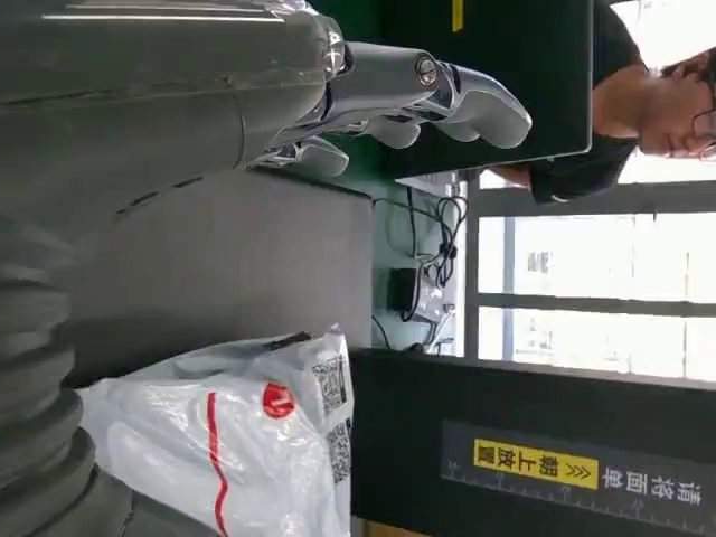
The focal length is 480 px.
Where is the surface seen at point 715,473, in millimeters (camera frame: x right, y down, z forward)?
(224, 129, 274)

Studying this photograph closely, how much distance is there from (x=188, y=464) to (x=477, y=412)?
208 mm

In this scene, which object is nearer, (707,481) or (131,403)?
(131,403)

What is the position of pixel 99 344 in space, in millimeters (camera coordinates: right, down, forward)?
(-113, 33, 225)

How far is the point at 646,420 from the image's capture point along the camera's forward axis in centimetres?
29.2

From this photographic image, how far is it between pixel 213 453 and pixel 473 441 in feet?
0.660

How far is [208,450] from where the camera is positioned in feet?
0.670

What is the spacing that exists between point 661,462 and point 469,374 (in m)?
0.137

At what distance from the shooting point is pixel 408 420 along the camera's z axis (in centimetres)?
36.3

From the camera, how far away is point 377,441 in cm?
37.4

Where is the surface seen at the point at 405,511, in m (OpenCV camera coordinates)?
(0.036, 0.184, 0.357)

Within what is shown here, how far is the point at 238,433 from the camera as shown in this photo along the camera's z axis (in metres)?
0.212

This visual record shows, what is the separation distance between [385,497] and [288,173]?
0.253 metres

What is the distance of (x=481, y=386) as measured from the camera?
340mm

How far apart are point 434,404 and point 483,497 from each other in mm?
73

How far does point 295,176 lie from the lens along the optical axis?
357 millimetres

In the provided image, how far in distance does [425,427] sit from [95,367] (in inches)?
8.85

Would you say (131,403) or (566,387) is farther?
(566,387)

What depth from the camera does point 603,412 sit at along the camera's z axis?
303mm

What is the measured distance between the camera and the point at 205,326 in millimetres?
277

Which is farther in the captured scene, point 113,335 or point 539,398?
point 539,398
